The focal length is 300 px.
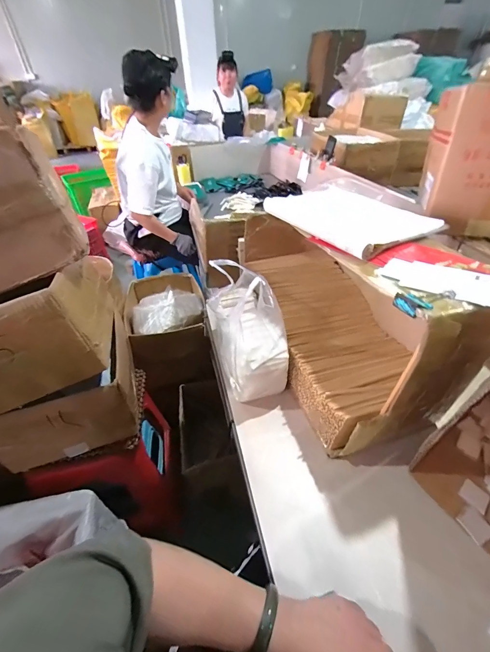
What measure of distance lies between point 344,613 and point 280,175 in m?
1.940

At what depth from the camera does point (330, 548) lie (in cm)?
44.7

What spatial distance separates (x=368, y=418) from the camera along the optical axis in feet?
1.528

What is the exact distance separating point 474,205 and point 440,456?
534mm

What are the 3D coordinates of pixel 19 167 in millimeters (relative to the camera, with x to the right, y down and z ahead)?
(-373, -263, 494)

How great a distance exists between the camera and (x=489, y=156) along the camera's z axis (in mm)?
604

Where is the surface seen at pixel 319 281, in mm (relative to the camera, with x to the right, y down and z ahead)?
(182, -107, 725)

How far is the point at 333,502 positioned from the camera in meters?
0.493

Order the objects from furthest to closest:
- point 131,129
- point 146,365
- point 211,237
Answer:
point 131,129 > point 146,365 > point 211,237

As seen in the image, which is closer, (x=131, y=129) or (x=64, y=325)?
(x=64, y=325)

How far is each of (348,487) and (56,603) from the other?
433 mm

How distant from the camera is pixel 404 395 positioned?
0.434 metres

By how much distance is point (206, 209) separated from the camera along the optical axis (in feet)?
5.016

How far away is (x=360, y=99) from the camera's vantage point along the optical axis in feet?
6.204

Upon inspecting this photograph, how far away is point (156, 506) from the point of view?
864mm

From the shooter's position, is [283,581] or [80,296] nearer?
[283,581]

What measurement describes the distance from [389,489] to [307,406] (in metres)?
0.185

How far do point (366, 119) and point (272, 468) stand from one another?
7.229 feet

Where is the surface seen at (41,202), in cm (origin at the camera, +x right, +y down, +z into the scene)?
(-35.8, -21.9, 52.6)

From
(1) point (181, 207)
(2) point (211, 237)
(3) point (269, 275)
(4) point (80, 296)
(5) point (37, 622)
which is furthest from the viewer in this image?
(1) point (181, 207)

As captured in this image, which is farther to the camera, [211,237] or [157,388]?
[157,388]

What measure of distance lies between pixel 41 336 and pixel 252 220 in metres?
0.499

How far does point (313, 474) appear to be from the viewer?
1.739 ft
